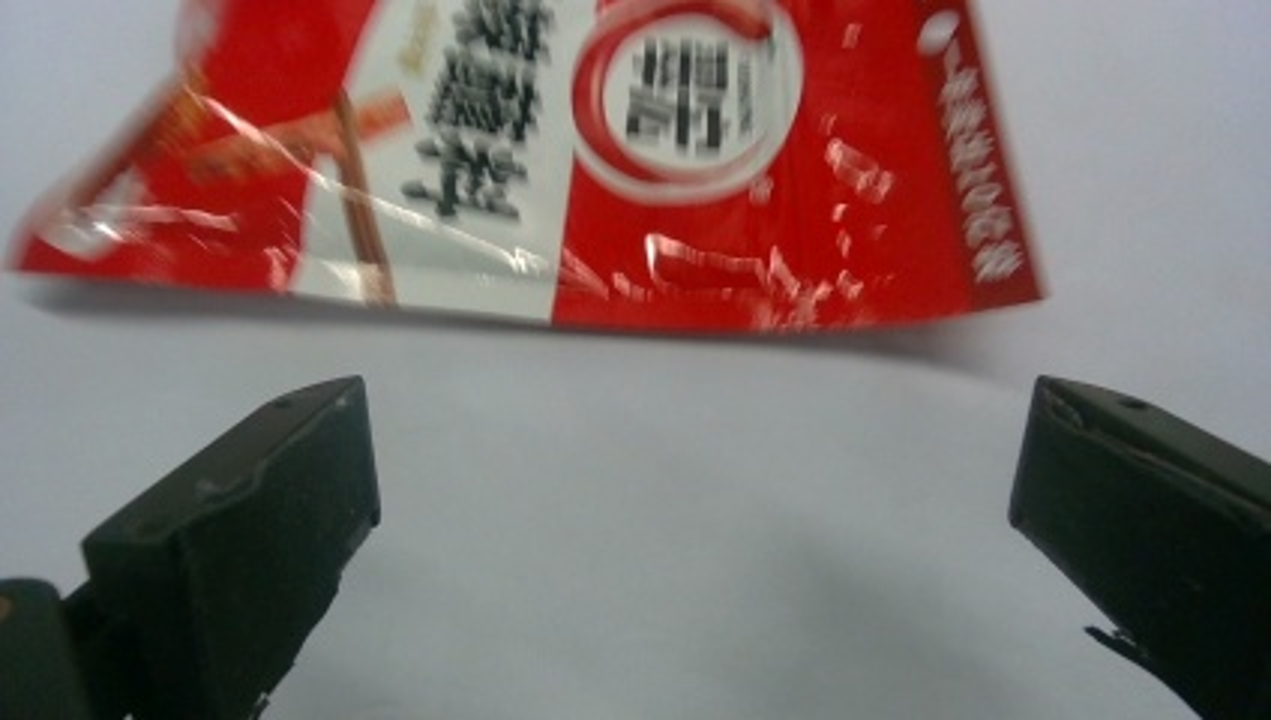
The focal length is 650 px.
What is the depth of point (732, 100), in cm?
17.6
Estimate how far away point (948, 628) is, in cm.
12.6
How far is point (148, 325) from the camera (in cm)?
15.5
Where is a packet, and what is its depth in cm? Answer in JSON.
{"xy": [610, 163], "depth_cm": 16.9}
